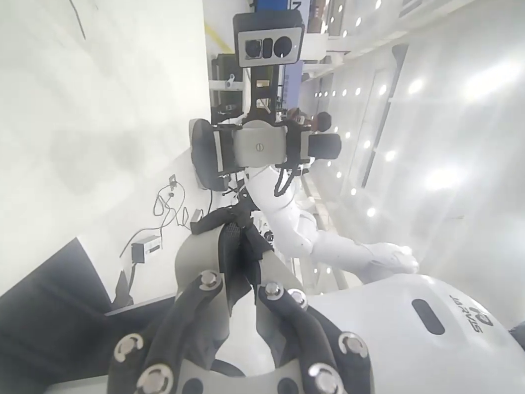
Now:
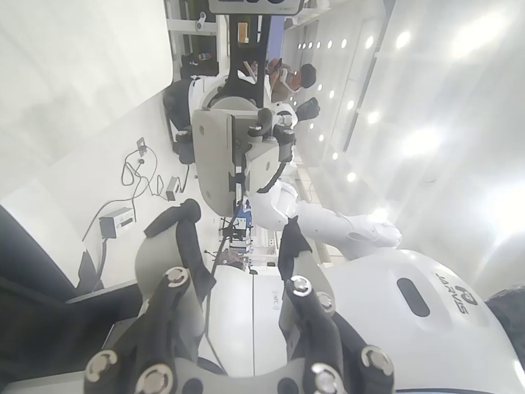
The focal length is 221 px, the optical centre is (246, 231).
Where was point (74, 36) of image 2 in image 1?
[152, 105]
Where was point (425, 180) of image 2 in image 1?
[450, 215]
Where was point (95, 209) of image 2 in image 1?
[129, 235]
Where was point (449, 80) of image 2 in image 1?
[465, 121]
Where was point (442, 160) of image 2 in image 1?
[467, 196]
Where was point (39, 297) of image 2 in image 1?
[83, 307]
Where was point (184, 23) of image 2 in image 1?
[215, 82]
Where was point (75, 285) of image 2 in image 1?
[112, 300]
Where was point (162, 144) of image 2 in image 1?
[190, 180]
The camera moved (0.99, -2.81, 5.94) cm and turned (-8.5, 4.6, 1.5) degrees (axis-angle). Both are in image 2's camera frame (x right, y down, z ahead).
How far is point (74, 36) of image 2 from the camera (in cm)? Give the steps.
In image 1: (152, 105)
Lens distortion: small
With the camera's turn undone = (152, 105) rotated by (8.5, -4.6, -1.5) degrees = (114, 54)
Disparity in x = 114 - 74 = 40 px
Pixels from centre = 114 - 246 = -132 px
Depth = (focal length × move right - pixels from centre × move ahead) / disparity = (221 × 0.99 - (-132) × 5.94) / 40 = (218.79 - (-784.08)) / 40 = 1002.87 / 40 = 25.1 cm
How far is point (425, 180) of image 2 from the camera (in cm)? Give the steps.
In image 1: (450, 215)
Lens distortion: small
With the camera's turn undone = (450, 215) rotated by (8.5, -4.6, -1.5) degrees = (423, 179)
Disparity in x = 423 - 425 = -2 px, too small to triangulate
Depth by eye ≈ 409.9 cm
